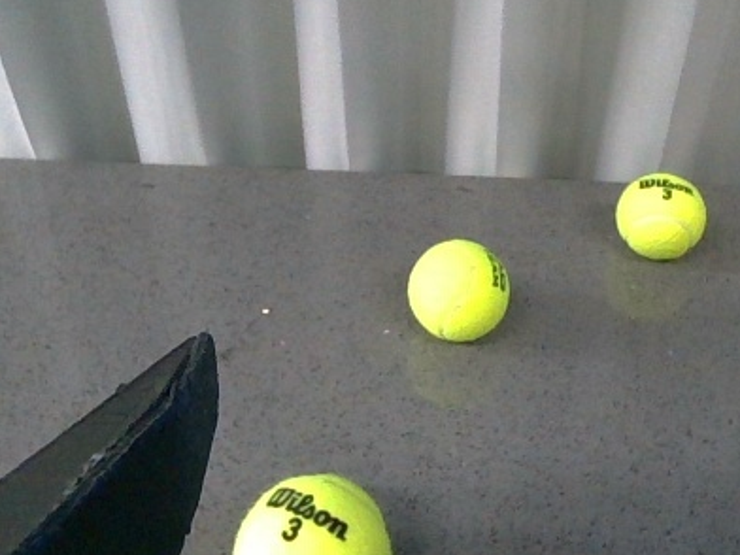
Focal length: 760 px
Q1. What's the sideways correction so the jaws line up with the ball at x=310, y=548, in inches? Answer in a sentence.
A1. That's 2.6 in to the left.

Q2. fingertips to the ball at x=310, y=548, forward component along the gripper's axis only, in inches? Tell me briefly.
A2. Approximately 4.6 in.

